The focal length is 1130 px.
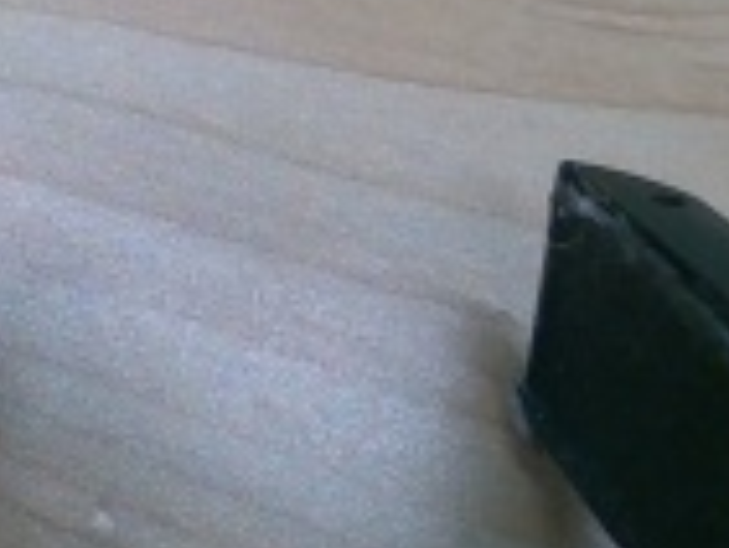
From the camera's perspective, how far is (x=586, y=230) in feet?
0.306

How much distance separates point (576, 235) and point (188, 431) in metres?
0.040

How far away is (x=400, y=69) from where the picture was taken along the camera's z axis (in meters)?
0.130

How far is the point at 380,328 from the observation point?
116 mm

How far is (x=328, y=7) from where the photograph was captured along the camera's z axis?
0.133 meters

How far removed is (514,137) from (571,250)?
36mm

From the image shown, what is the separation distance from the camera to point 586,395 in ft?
0.305

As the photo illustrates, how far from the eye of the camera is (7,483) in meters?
0.102

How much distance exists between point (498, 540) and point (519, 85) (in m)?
0.052

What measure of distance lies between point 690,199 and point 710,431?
22mm

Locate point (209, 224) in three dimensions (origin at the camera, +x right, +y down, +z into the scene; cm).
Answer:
(-1.7, -0.5, 11.8)

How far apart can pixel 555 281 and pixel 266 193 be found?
0.118 ft

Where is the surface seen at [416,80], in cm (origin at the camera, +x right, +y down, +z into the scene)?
(0.5, -2.2, 13.0)

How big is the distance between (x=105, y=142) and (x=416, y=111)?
3.5 cm

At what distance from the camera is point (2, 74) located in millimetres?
121

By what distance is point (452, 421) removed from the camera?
11.4cm

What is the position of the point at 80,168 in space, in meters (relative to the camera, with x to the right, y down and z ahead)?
(-0.031, -0.011, 0.118)

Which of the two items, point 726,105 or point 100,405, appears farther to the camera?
point 726,105

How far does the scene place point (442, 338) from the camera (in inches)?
4.61
